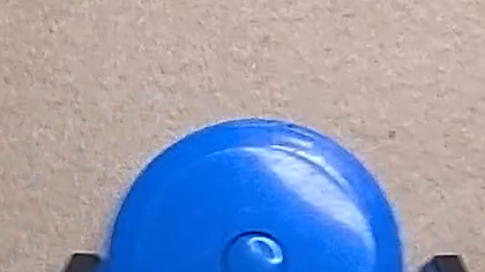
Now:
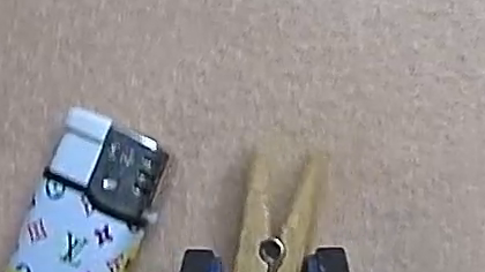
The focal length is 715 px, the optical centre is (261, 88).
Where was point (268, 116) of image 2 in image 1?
out of view
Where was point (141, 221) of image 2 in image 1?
out of view
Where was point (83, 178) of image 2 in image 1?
out of view
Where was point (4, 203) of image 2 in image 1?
out of view
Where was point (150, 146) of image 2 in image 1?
out of view
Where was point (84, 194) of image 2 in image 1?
out of view
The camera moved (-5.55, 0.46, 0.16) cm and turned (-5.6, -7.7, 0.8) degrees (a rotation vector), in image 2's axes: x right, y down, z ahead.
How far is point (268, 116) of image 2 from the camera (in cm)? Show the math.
In image 1: out of view, so can't triangulate
Estimated depth ≈ 13.8 cm
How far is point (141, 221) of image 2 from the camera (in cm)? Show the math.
In image 1: out of view, so can't triangulate
Estimated depth ≈ 12.9 cm
